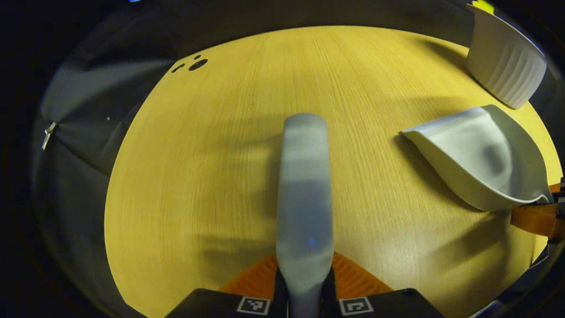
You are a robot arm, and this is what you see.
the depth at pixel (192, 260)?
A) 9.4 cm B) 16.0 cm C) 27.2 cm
B
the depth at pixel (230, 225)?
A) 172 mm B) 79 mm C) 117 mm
A
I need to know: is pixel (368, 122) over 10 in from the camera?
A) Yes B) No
B
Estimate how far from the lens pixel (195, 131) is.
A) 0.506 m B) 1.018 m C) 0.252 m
C
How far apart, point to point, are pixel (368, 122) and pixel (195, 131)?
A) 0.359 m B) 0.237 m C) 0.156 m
B
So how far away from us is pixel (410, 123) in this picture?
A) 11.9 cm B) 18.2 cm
B
